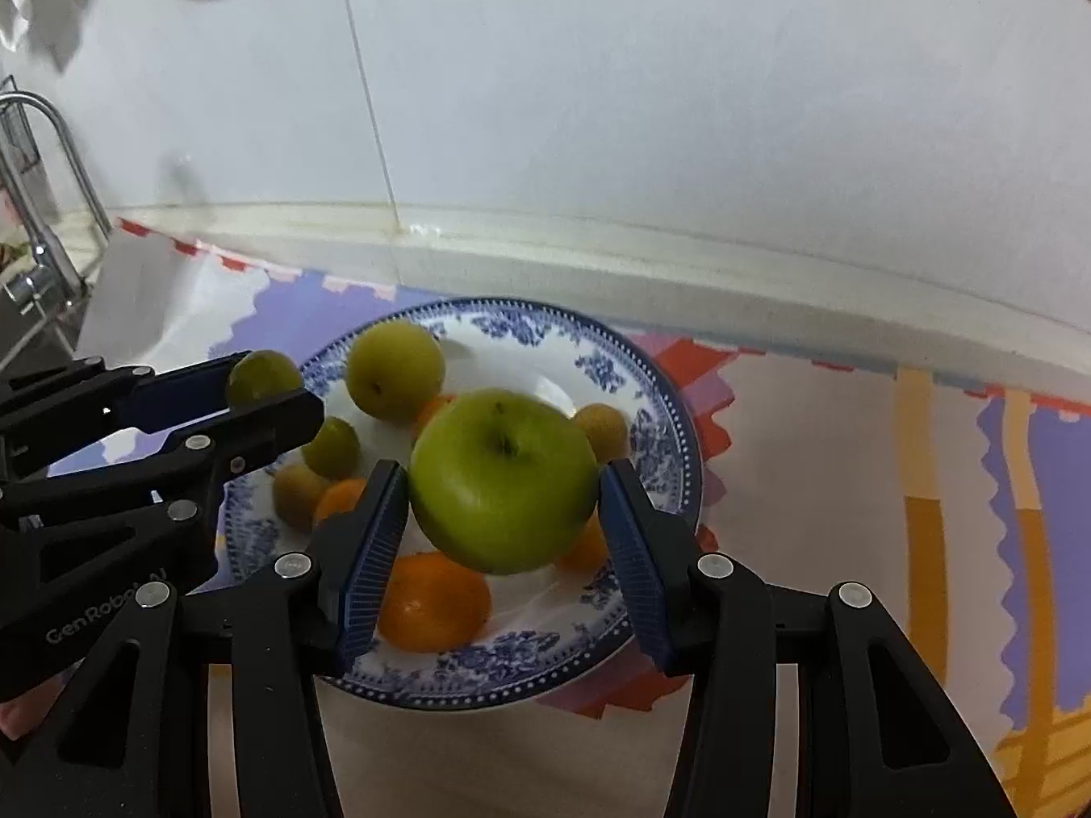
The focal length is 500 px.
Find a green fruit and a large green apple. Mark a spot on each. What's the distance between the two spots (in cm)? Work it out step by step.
Green fruit: at (395, 373), depth ≈ 22.4 cm
Large green apple: at (502, 467), depth ≈ 10.1 cm
Difference across the image ≈ 5.0 cm
Depth difference = 22.4 - 10.1 = 12.3 cm
Distance = √(difference across the image² + depth difference²) = √(5.0² + 12.3²) = 13.3 cm
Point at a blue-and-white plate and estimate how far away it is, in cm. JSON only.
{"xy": [556, 623], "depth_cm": 15.7}
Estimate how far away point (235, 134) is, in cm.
30.6
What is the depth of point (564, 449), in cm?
10.5
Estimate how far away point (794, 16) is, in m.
0.147
